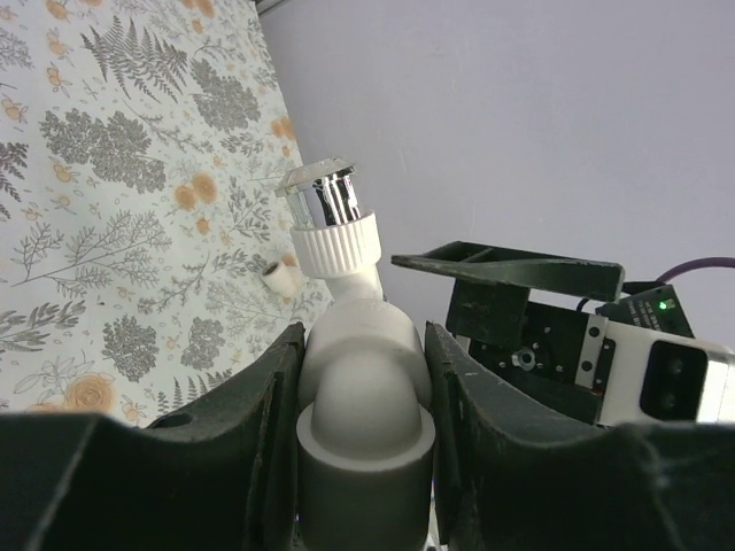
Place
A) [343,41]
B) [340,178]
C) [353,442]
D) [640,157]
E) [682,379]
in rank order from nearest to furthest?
[353,442] < [340,178] < [682,379] < [640,157] < [343,41]

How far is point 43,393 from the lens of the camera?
1.147ft

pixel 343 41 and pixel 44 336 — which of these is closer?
pixel 44 336

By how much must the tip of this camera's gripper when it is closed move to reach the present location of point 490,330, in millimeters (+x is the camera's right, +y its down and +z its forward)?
(75, 14, 134)

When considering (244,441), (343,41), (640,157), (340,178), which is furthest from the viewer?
(343,41)

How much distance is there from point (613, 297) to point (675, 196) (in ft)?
1.90

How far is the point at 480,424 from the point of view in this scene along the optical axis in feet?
0.24

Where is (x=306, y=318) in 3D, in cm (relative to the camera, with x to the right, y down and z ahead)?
(-10.7, 6.6, 70.8)

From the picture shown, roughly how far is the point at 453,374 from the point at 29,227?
411 mm

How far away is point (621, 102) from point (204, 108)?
0.61 metres

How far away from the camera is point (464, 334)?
0.960 ft

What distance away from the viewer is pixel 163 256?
19.17 inches

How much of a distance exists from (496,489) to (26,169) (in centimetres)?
46.3

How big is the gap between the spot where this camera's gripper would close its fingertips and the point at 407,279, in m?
0.70

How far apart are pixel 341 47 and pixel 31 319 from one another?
0.67 m

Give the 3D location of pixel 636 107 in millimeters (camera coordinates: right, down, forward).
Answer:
(400, -259, 679)

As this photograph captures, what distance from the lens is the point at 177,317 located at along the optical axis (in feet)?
1.59

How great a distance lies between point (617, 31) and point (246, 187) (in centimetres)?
59.9

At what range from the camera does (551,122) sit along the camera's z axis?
2.359 feet

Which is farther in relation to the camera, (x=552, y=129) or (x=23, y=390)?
(x=552, y=129)

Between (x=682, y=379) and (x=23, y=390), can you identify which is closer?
(x=682, y=379)

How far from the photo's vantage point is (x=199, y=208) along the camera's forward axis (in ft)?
1.81

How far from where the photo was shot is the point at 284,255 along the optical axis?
694 mm

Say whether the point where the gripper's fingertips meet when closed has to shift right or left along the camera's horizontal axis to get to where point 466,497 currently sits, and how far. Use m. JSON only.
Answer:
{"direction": "right", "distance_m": 0.017}

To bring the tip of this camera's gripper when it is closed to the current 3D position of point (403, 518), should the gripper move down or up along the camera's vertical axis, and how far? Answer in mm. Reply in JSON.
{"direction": "down", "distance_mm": 35}

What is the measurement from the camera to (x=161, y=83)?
0.54 meters

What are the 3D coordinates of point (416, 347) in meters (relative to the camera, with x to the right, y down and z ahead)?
(0.011, 0.019, 0.121)
